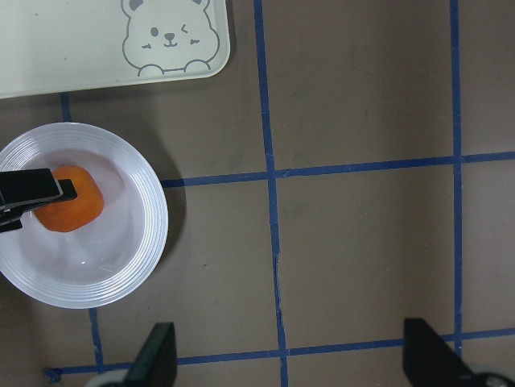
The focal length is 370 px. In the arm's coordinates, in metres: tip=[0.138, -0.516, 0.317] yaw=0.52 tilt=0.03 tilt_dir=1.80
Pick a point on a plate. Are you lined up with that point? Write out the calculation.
Plate: pixel (88, 266)
Spot straight below the gripper: (267, 222)
Offset right in the picture ≈ -0.227 m
Offset up in the picture ≈ -0.051 m
Picture right, in the arm's axes = (cos(yaw), sin(yaw)) = (cos(0.52), sin(0.52)) = (0.868, 0.497)
Picture up, in the arm's axes = (-sin(yaw), cos(yaw)) = (-0.497, 0.868)
Move = offset right × picture right + offset up × picture up = -0.227 × (0.868, 0.497) + (-0.051) × (-0.497, 0.868) = (-0.172, -0.157) m
New position = tip + move = (0.138, -0.516) + (-0.172, -0.157) = (-0.034, -0.673) m
Length of the move = √((-0.172)² + (-0.157)²) = 0.233 m
Lined up (within 0.02 m)? 0.233 ≥ 0.02, so no
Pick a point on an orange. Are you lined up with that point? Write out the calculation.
Orange: pixel (63, 217)
Spot straight below the gripper: (267, 222)
Offset right in the picture ≈ -0.222 m
Offset up in the picture ≈ 0.020 m
Picture right, in the arm's axes = (cos(yaw), sin(yaw)) = (cos(0.52), sin(0.52)) = (0.868, 0.497)
Picture up, in the arm's axes = (-sin(yaw), cos(yaw)) = (-0.497, 0.868)
Move = offset right × picture right + offset up × picture up = -0.222 × (0.868, 0.497) + 0.020 × (-0.497, 0.868) = (-0.203, -0.093) m
New position = tip + move = (0.138, -0.516) + (-0.203, -0.093) = (-0.065, -0.609) m
Length of the move = √((-0.203)² + (-0.093)²) = 0.223 m
Lined up (within 0.02 m)? 0.223 ≥ 0.02, so no
